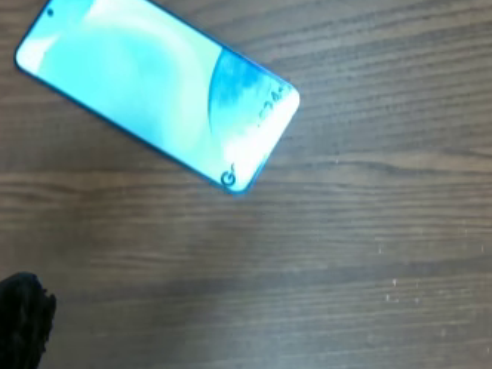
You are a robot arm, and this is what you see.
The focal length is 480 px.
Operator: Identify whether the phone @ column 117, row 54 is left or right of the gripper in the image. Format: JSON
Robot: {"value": "left"}
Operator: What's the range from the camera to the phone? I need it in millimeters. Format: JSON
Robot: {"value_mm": 282}
